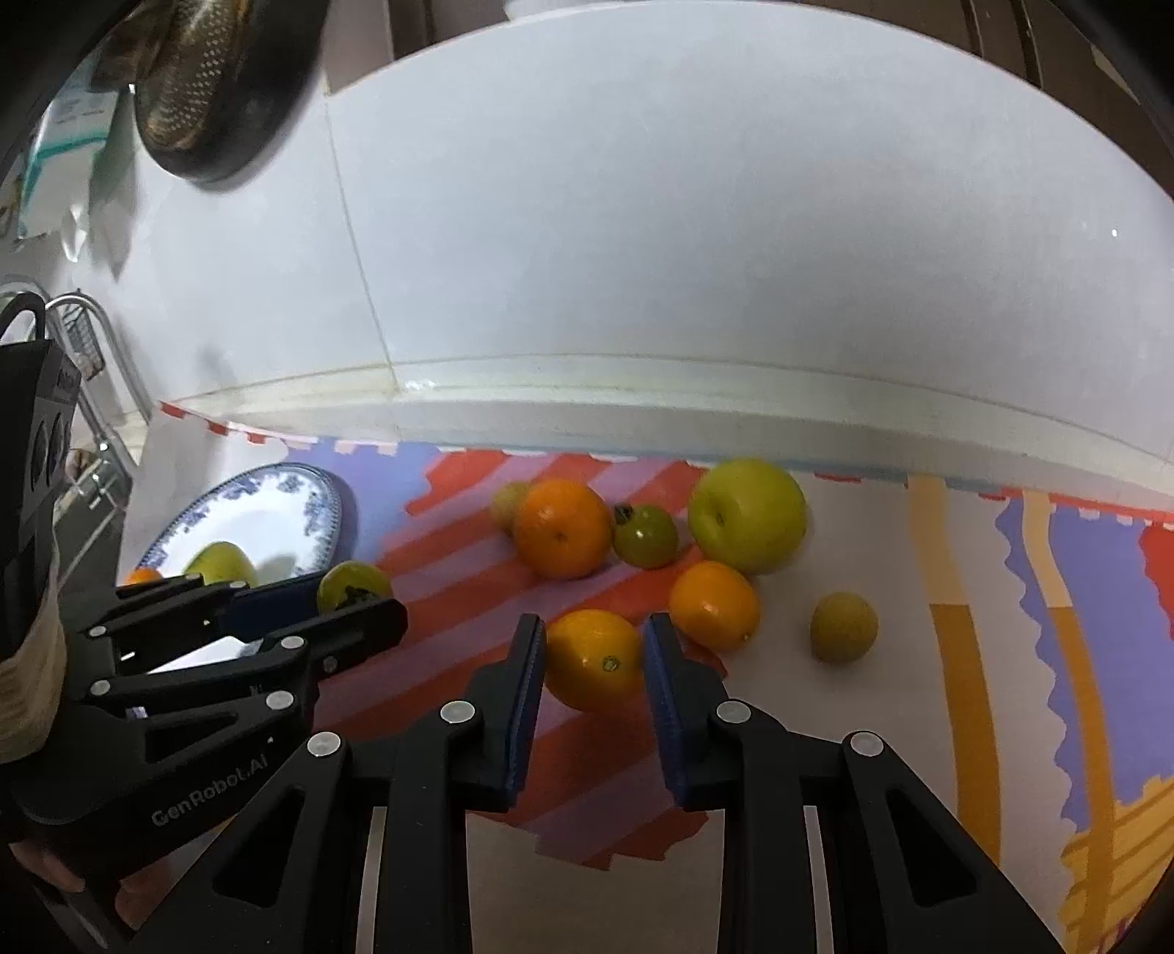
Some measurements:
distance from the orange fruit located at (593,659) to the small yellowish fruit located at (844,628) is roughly 9 cm
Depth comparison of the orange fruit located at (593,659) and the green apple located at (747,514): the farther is the green apple.
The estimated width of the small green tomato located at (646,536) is 3 cm.
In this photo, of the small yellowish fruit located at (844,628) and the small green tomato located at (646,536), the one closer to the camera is the small yellowish fruit.
